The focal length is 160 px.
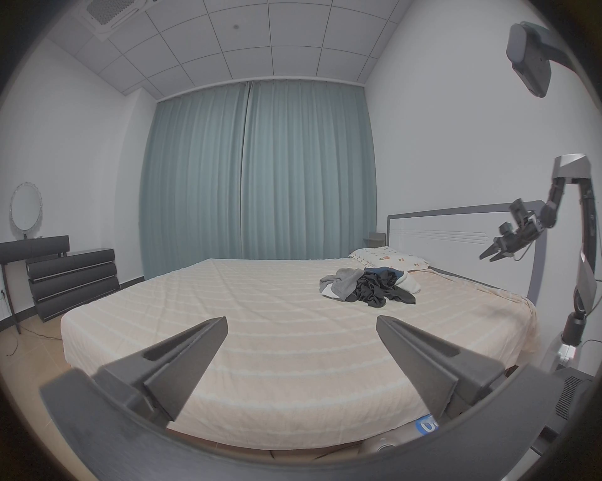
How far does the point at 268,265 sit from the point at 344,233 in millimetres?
1059

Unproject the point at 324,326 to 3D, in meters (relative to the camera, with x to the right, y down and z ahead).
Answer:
(0.079, 0.284, 0.499)

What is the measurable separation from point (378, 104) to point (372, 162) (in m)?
0.78

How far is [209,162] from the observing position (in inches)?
69.86

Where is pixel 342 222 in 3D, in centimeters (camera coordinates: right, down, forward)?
(51.7, -21.9, 196.4)

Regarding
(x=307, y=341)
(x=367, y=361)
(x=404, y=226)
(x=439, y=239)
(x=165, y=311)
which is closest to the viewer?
(x=367, y=361)

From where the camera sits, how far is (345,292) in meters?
0.67

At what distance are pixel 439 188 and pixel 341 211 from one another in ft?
3.74

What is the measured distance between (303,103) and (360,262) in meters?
2.13

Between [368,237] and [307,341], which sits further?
[368,237]

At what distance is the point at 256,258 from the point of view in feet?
6.26

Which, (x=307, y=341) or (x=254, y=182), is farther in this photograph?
(x=254, y=182)

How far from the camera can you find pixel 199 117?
1704 millimetres

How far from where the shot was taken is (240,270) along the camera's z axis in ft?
3.87

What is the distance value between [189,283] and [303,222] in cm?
136.8

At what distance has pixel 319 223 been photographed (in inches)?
75.96

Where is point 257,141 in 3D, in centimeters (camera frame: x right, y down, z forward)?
(-53.6, -123.2, 179.4)

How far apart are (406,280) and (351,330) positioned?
44.1cm

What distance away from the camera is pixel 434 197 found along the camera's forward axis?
0.99m

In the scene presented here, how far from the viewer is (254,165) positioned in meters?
1.82

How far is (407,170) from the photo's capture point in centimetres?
129.5

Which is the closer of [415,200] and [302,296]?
[302,296]

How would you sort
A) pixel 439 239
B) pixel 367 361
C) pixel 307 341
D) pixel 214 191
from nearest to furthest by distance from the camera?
pixel 367 361, pixel 307 341, pixel 439 239, pixel 214 191
